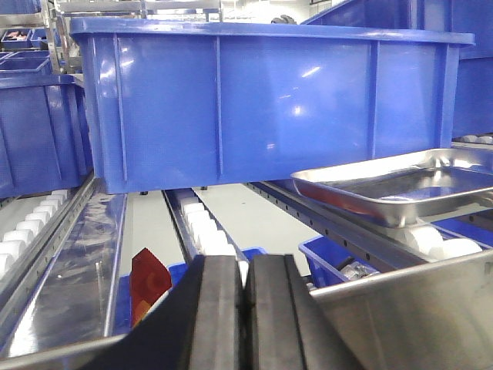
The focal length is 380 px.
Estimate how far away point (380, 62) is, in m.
0.46
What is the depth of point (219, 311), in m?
0.08
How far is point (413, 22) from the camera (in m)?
0.60
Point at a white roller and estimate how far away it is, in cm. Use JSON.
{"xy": [451, 248], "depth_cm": 27.3}
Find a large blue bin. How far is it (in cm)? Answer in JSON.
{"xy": [269, 101], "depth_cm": 42.9}
